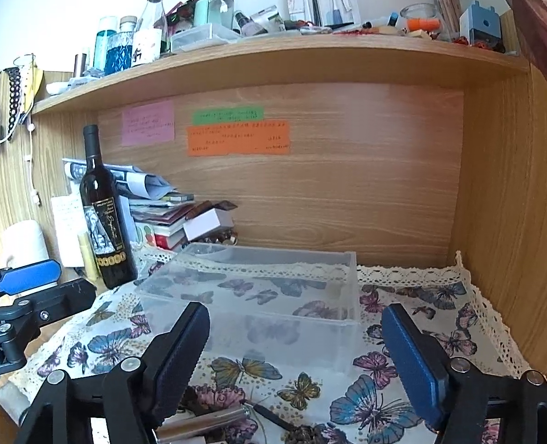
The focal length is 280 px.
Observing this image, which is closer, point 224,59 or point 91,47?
point 224,59

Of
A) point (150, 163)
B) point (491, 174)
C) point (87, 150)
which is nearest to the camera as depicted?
point (491, 174)

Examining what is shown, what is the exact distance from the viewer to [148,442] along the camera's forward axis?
45mm

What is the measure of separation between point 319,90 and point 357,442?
1.621 feet

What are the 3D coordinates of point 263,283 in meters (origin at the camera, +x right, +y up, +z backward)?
(-0.017, -0.099, -0.449)

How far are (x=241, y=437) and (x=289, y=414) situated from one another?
0.052 m

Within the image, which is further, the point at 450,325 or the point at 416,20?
the point at 450,325

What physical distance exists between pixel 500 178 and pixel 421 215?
19.5 cm

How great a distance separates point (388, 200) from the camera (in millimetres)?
476

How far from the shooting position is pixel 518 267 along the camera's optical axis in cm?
22.9

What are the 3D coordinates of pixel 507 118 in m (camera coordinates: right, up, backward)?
(0.291, 0.139, -0.248)

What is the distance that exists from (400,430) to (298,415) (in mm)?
95

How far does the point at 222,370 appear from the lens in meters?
0.270

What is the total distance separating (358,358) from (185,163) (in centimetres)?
47.1

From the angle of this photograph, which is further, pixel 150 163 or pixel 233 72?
pixel 150 163

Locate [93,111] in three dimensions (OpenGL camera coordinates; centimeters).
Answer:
(-43.0, 26.6, -53.4)

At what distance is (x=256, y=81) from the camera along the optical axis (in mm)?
423

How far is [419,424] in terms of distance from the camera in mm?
177

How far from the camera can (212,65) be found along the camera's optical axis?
0.968 ft

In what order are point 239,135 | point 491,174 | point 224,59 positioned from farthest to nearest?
point 239,135 > point 491,174 > point 224,59

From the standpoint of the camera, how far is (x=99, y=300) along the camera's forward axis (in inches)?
16.01

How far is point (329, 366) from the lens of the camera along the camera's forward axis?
10.55 inches

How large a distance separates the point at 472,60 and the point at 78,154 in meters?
0.713
